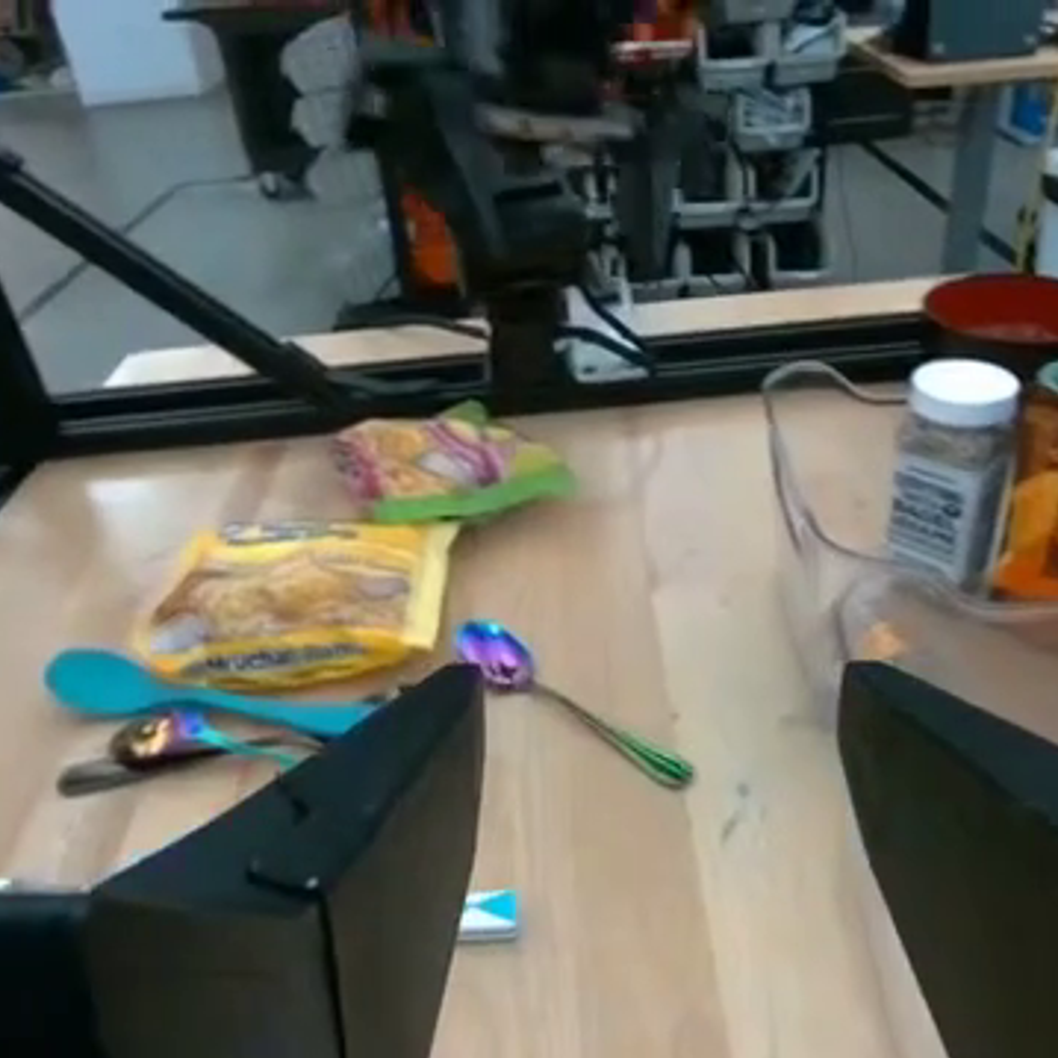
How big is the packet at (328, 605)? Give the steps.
Actual span ≈ 13.8 cm
Edge pixels: (157, 605), (440, 605)
Span in the image = 440 - 157 = 283 px
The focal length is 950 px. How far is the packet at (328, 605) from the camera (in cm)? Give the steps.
Depth = focal length · actual span / span in the image = 950 · 13.8 / 283 = 46.3 cm
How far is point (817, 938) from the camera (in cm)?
33.1
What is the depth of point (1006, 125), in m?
2.442
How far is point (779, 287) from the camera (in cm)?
224.3
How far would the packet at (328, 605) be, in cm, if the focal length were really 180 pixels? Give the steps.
Depth = focal length · actual span / span in the image = 180 · 13.8 / 283 = 8.8 cm
